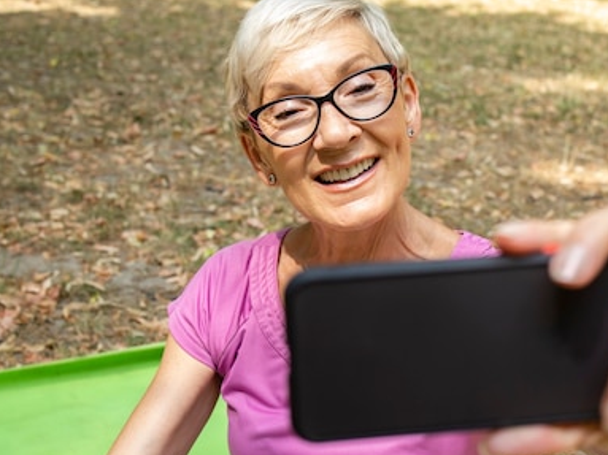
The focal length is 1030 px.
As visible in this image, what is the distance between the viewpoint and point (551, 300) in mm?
1013

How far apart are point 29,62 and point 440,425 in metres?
8.70

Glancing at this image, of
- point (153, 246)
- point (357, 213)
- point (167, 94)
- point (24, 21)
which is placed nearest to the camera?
point (357, 213)

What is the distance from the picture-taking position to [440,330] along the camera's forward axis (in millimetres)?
1026

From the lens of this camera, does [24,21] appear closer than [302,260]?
No

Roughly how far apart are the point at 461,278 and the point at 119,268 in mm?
4196

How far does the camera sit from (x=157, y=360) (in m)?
4.22

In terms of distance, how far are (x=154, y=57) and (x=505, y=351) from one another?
29.5 feet

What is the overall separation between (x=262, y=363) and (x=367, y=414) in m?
0.97

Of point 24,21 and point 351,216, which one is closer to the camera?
point 351,216

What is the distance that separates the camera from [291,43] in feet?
6.31

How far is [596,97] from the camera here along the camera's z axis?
28.0 ft

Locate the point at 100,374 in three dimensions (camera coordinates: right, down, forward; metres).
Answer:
(-0.80, 0.59, 4.11)

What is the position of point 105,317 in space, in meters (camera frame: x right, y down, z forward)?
(-0.88, 0.40, 4.61)

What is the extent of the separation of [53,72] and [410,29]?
457 cm

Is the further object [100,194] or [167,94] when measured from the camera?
[167,94]

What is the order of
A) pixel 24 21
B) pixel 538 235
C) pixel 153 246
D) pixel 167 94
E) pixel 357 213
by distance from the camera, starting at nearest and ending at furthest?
pixel 538 235
pixel 357 213
pixel 153 246
pixel 167 94
pixel 24 21

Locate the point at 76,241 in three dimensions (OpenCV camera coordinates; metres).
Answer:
(-1.17, 0.07, 5.36)

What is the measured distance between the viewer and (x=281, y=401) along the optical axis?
6.46 ft

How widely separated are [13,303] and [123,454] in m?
2.75

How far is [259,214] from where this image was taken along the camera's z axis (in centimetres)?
579

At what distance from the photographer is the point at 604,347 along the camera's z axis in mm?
1013

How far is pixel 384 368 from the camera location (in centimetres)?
103
